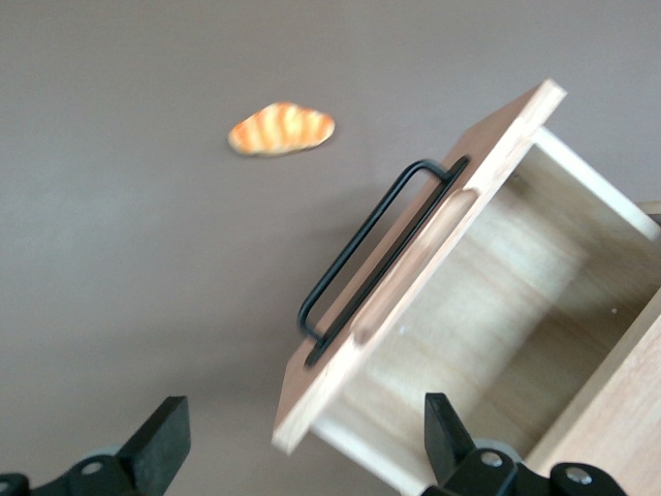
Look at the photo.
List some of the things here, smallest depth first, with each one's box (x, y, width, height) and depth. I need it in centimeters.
wooden drawer: [273, 81, 388, 414], 39.2 cm
bread roll: [228, 102, 107, 54], 51.6 cm

